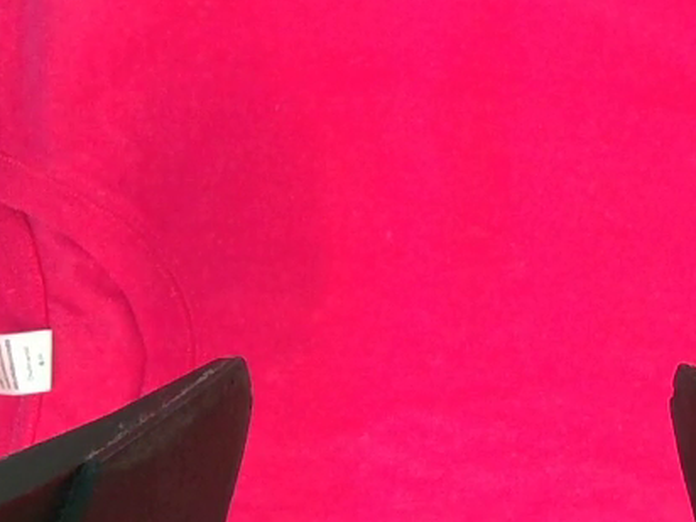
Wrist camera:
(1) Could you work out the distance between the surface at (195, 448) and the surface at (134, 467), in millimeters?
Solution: 22 mm
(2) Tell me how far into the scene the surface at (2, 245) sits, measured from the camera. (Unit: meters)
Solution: 0.328 m
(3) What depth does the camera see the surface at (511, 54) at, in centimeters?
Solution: 30.3 cm
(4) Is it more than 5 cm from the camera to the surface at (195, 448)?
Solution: Yes
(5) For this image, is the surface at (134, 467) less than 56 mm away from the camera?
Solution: No
